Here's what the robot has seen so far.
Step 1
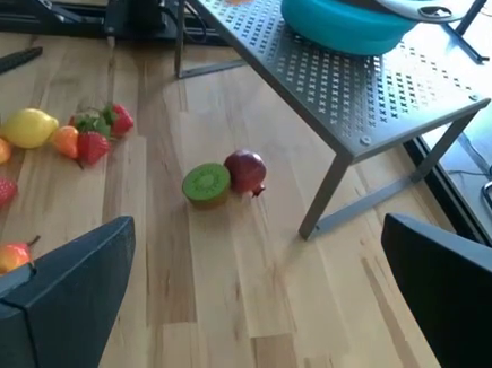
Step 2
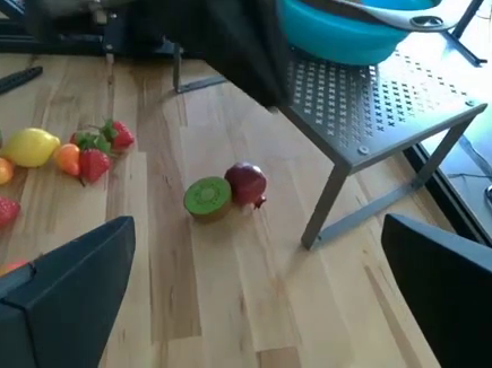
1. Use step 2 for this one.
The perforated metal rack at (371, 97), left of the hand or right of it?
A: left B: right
B
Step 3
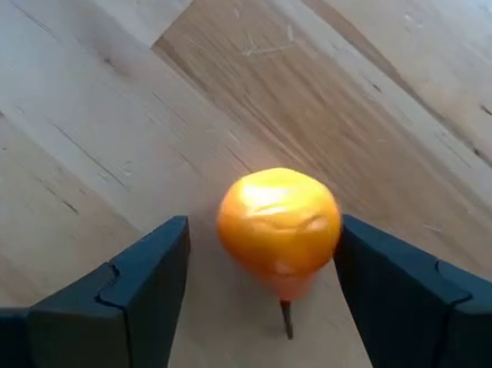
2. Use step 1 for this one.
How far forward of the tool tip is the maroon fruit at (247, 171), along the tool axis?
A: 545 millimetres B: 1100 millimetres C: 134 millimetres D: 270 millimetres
D
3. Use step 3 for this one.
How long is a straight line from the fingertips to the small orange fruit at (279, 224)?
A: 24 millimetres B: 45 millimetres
A
